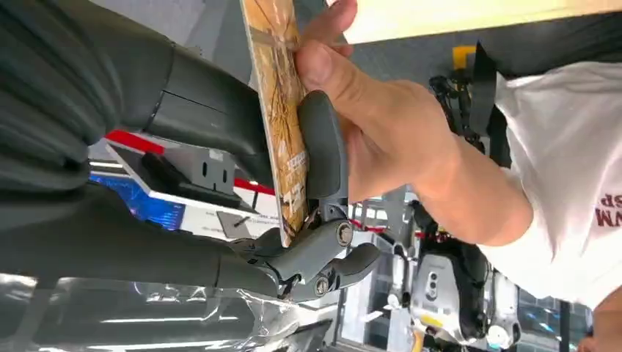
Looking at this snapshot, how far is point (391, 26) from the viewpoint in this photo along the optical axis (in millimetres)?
476

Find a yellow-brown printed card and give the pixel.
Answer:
(278, 109)
